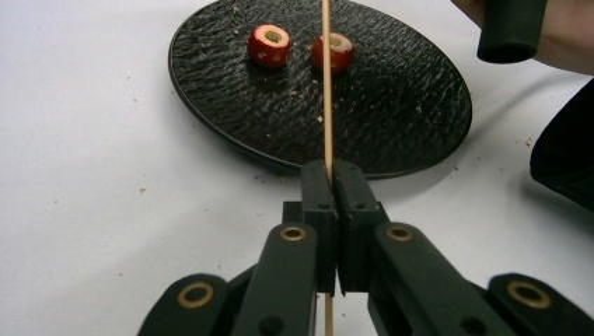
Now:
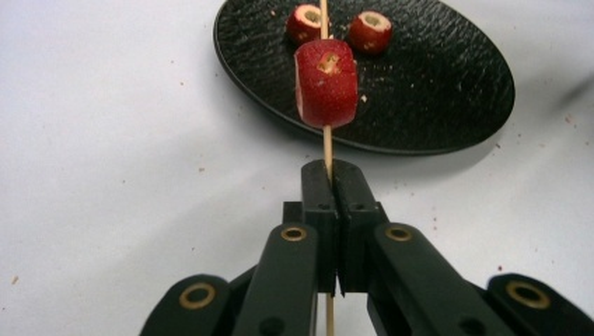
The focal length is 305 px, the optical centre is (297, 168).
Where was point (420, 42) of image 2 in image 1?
[385, 64]
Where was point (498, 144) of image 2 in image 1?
[456, 167]
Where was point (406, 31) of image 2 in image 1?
[372, 52]
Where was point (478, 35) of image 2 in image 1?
[441, 58]
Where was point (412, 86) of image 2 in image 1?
[372, 107]
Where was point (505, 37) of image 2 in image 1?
[471, 60]
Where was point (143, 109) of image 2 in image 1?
[90, 126]
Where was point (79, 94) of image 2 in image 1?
[23, 109]
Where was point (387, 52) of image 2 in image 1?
[349, 73]
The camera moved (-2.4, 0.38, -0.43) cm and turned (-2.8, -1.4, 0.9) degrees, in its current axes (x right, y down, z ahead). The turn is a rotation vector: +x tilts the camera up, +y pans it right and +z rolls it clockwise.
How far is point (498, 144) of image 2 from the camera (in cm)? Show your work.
In image 1: (456, 167)
Lens distortion: small
With the camera's turn undone = (456, 167) rotated by (2.8, 1.4, -0.9) degrees = (466, 149)
Disparity in x = 466 - 498 = -32 px
Pixels from centre = 466 - 297 = 169 px
Depth = (focal length * move right - pixels from centre * move ahead) / disparity = (305 * (-2.4) - 169 * (-0.43)) / (-32) = (-732 - (-72.67)) / (-32) = -659.33 / (-32) = 20.6 cm
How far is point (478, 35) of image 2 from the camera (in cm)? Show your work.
In image 1: (441, 58)
Lens distortion: small
With the camera's turn undone = (441, 58) rotated by (2.8, 1.4, -0.9) degrees = (451, 37)
Disparity in x = 451 - 478 = -27 px
Pixels from centre = 451 - 297 = 154 px
Depth = (focal length * move right - pixels from centre * move ahead) / disparity = (305 * (-2.4) - 154 * (-0.43)) / (-27) = (-732 - (-66.22)) / (-27) = -665.78 / (-27) = 24.7 cm
